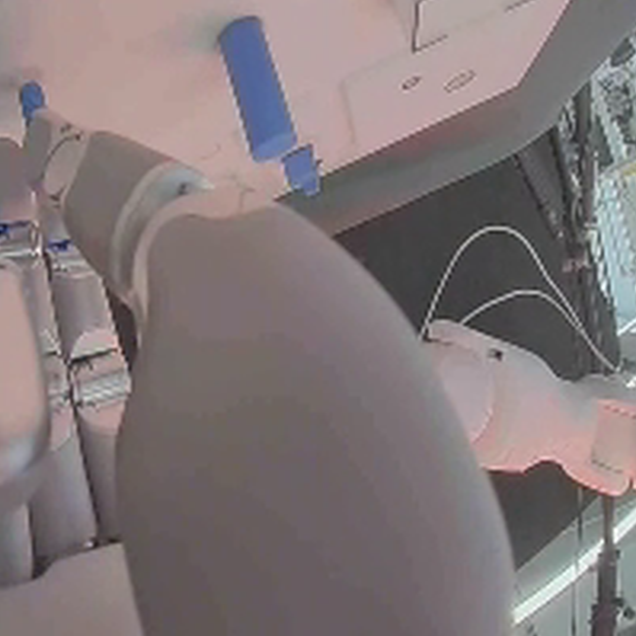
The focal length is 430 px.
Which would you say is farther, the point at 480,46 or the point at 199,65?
the point at 480,46

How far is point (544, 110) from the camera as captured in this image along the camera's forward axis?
538 millimetres

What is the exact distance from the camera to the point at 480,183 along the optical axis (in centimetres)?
78.0

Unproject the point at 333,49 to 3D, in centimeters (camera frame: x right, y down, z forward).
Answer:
(1.3, -10.2, 19.7)

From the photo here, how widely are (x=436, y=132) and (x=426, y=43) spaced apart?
25.0 cm

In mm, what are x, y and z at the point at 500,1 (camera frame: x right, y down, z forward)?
(88, -106, 169)

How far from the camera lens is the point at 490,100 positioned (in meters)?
0.386

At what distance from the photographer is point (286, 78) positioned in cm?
20.4

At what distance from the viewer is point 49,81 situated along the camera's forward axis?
127 millimetres

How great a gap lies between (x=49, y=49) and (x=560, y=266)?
0.890 meters

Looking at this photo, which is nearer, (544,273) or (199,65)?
(199,65)

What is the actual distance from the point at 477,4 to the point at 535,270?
71.8cm

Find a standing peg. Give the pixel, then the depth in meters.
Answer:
[263, 91], 0.131 meters

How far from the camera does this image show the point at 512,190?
31.02 inches

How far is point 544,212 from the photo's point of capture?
0.795 meters

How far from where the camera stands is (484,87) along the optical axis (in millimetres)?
332

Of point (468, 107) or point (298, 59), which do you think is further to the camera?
point (468, 107)

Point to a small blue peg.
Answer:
[33,103]

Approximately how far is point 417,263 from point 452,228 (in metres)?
0.085
